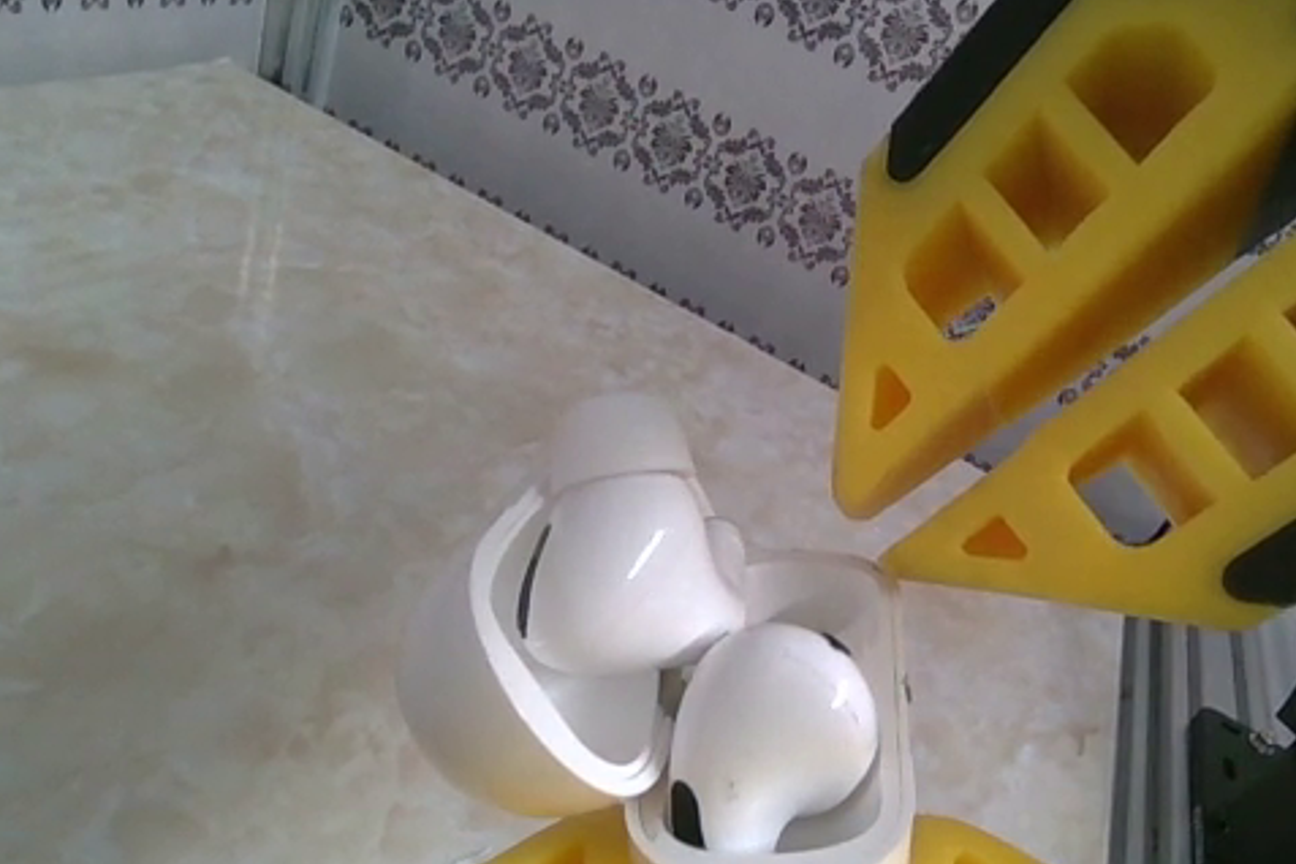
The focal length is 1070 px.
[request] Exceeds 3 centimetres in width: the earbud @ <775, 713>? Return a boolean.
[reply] False
